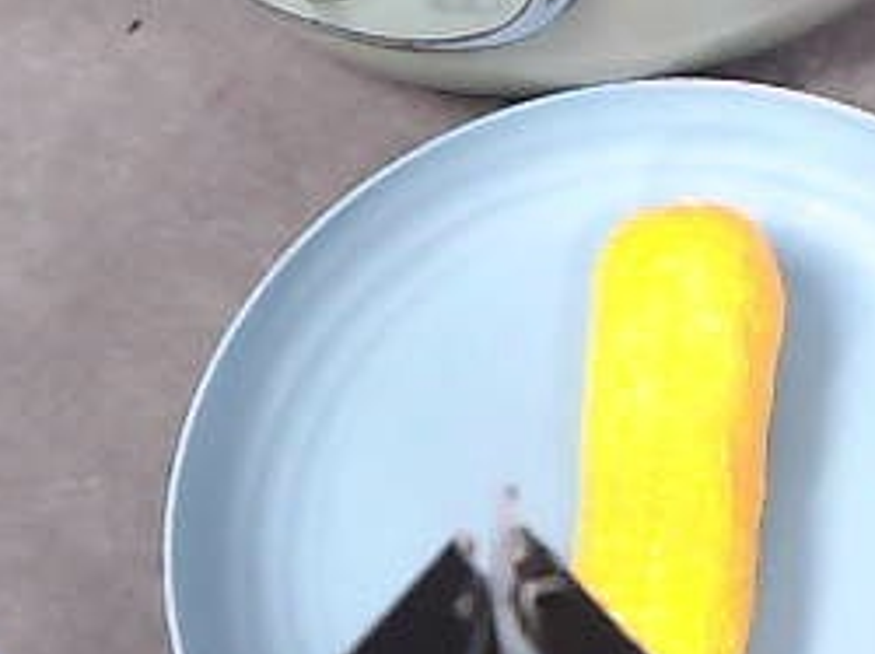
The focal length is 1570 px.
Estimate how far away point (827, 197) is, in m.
0.364
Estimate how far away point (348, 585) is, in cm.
34.3
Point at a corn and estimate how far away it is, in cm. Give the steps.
Location: (691, 302)
Edges: (583, 451), (764, 470)
Apparent size = sqrt((764 - 583)**2 + (470 - 451)**2) = 182 px
Real size ~ 3.7 cm
Distance from the camera = focal length * real size / apparent size = 1570 * 3.7 / 182 = 31.9 cm
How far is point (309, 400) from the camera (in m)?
0.367
